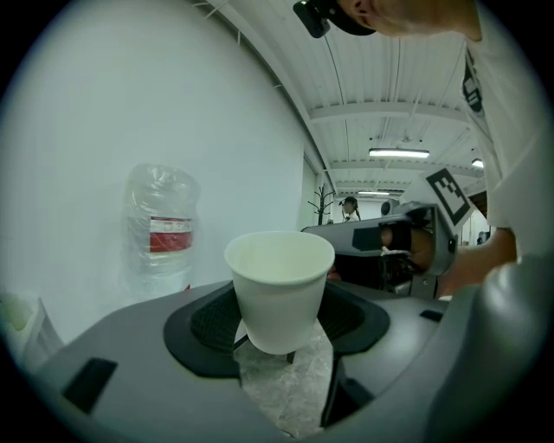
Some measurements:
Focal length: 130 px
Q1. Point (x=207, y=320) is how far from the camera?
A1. 5.0 centimetres

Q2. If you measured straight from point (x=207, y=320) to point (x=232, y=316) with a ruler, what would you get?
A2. 2.5 centimetres

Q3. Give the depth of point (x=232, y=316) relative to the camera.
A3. 7.1 centimetres

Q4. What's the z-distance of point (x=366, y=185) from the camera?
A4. 389.9 centimetres

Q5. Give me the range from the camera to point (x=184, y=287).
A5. 37.7 centimetres

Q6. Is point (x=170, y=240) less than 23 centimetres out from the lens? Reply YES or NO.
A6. NO

